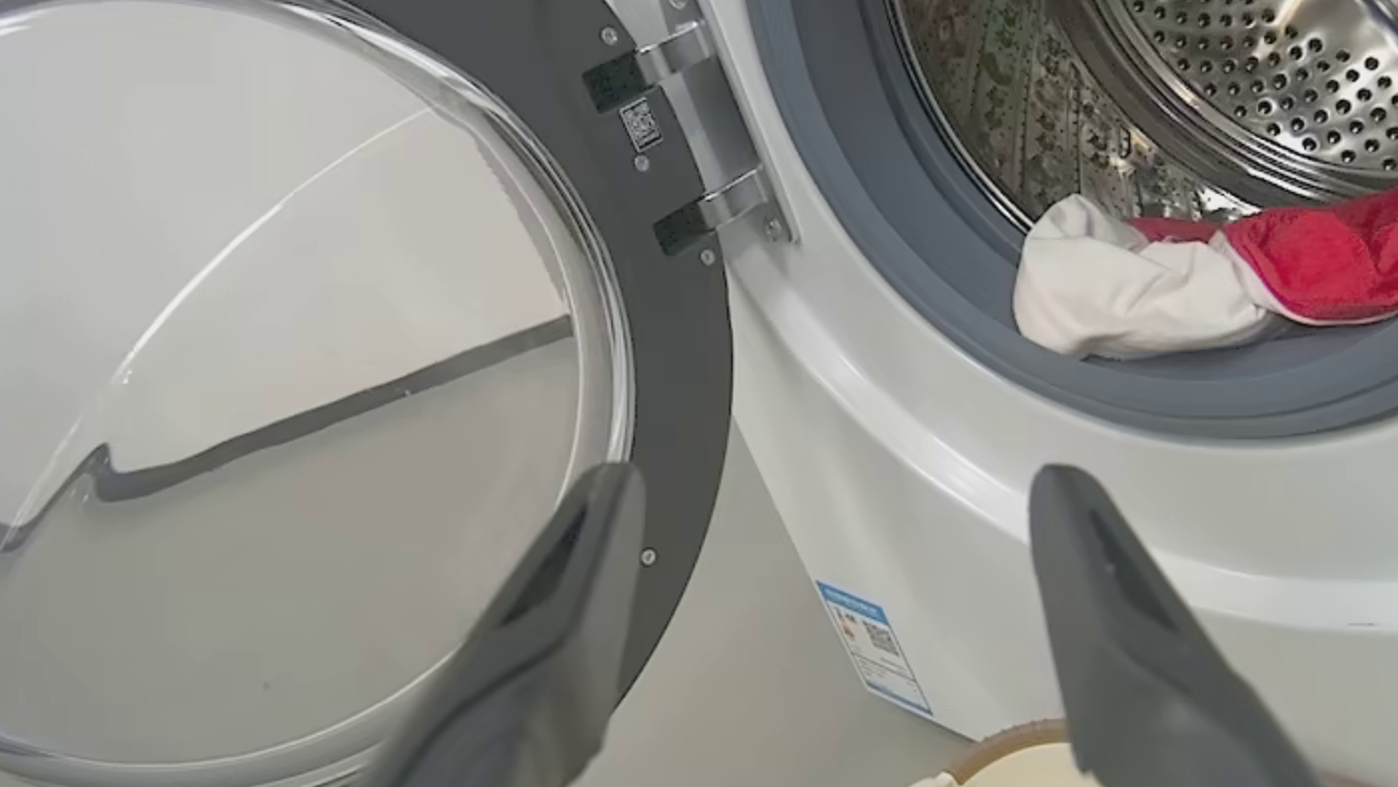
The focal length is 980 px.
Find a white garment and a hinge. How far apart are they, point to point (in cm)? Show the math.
White garment: pixel (1119, 292), depth ≈ 40.3 cm
Hinge: pixel (632, 78), depth ≈ 43.7 cm
Offset across the image ≈ 22.8 cm
Depth offset = 43.7 - 40.3 = 3.4 cm
Distance = √(offset across the image² + depth offset²) = √(22.8² + 3.4²) = 23.1 cm
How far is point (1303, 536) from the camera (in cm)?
36.7
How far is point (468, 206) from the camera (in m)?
0.42
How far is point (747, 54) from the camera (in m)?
0.44
